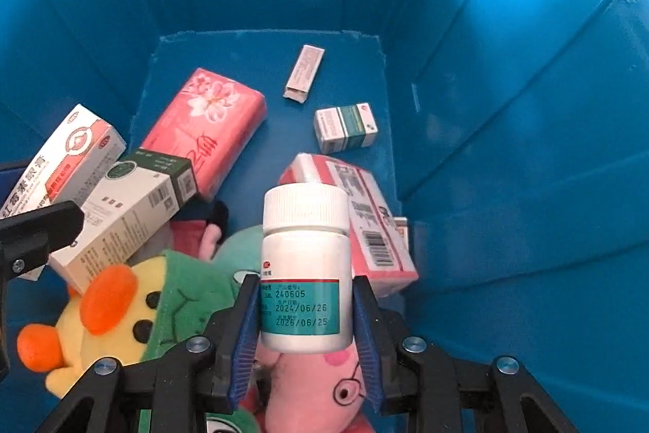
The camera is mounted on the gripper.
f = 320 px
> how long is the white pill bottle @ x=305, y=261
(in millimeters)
55 mm
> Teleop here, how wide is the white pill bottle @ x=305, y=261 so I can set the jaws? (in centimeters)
3.0 cm
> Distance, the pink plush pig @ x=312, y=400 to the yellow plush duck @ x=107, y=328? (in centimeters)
13.7 cm
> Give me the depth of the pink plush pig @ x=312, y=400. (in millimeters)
182 mm
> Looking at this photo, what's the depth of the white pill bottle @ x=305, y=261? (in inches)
3.9 in
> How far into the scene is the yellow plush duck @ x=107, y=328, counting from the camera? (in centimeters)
12.6 cm
